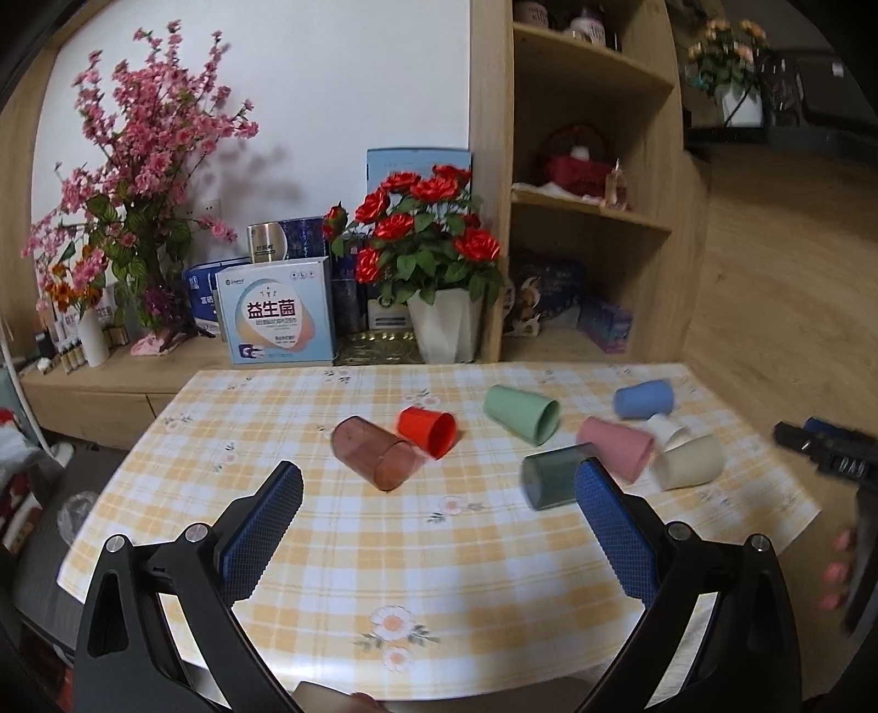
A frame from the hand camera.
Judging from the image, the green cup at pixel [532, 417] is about 12.4 cm long.
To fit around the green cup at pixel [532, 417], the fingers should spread 6.4 cm.
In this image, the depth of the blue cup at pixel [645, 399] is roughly 50.8 cm.
